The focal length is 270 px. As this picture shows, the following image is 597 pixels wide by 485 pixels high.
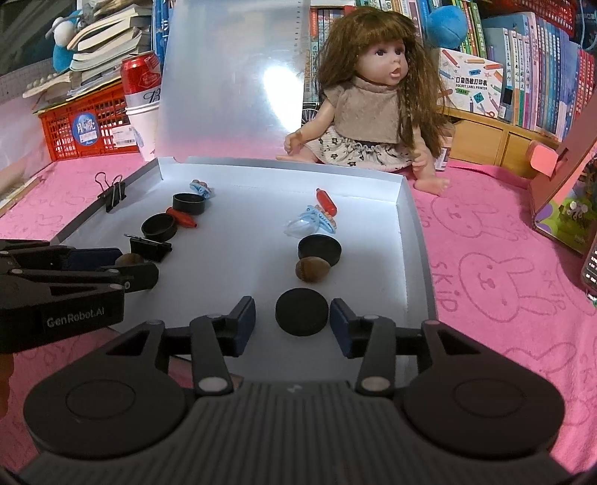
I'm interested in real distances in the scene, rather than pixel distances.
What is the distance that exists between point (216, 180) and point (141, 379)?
0.936ft

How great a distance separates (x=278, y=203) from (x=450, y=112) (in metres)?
0.310

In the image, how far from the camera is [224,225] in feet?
0.815

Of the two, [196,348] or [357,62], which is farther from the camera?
[357,62]

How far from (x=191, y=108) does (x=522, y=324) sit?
0.473 meters

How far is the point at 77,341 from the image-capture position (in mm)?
144

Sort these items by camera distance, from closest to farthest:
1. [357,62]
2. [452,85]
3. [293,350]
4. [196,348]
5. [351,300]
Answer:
[196,348] < [293,350] < [351,300] < [357,62] < [452,85]

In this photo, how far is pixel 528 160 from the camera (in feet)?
1.119

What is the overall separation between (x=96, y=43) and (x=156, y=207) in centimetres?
40.3

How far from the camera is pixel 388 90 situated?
301 mm

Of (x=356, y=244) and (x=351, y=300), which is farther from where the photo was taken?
(x=356, y=244)

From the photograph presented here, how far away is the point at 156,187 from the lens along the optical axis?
0.316 m

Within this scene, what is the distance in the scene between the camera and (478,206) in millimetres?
293

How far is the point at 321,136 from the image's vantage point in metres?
0.368

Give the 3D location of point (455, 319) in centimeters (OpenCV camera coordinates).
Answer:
(11.4, 5.9, 16.8)

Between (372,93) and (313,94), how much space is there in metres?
0.097

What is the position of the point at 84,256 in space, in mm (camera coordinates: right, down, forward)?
(-166, 15, 173)

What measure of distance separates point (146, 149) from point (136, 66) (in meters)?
0.143

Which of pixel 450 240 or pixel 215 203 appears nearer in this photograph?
pixel 450 240

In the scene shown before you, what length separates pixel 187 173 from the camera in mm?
319

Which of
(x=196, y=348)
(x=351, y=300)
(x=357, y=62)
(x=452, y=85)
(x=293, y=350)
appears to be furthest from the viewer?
(x=452, y=85)

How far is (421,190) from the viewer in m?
0.315

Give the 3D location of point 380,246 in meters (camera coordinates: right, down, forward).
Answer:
(0.072, 0.008, 0.228)
